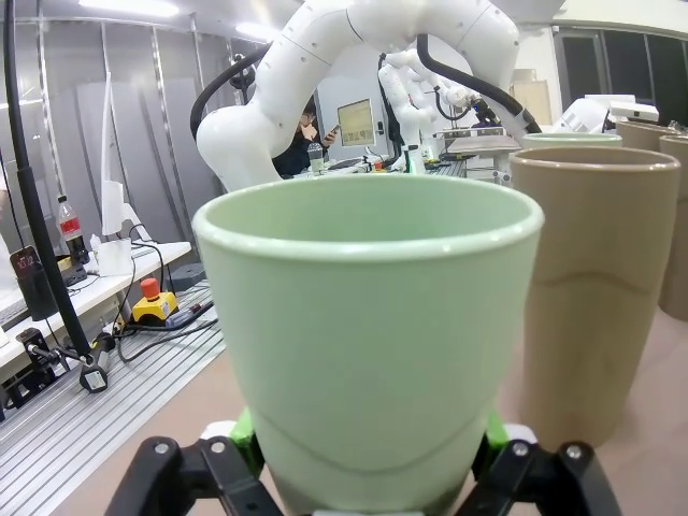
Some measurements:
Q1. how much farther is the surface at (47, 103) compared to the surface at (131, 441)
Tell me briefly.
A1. Roughly 2.1 meters.

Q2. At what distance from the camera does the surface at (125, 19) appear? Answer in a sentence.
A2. The surface at (125, 19) sits about 2.8 meters away.

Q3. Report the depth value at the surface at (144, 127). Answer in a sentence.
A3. It's 3.3 meters away.

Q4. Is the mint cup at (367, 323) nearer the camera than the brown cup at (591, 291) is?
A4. Yes

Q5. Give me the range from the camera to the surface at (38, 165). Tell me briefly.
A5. Looks like 2.4 meters.

